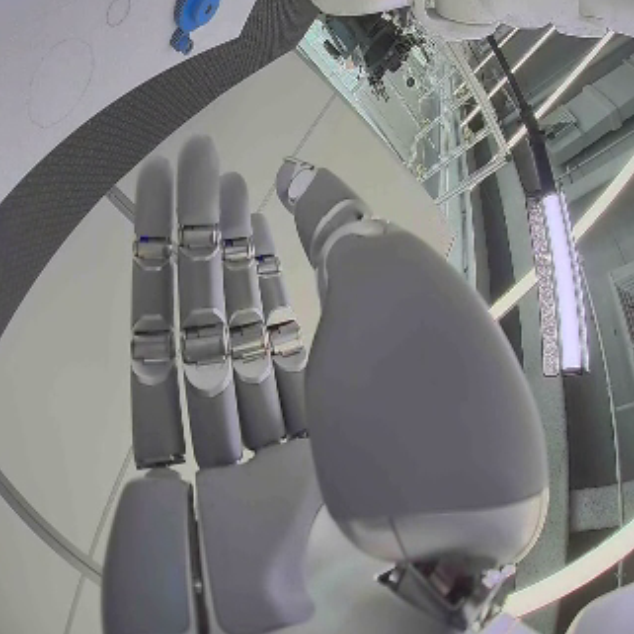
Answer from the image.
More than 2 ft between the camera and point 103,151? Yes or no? No.
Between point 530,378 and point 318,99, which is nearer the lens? Point 318,99 is in front.
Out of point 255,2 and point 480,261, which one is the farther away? My answer is point 480,261.
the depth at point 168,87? About 0.9 ft from the camera.
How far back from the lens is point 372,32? The camera is 4.6 ft from point 372,32.
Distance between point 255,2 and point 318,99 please Straight line: 3.6 ft.
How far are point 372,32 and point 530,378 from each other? Estimated: 8.4 ft.
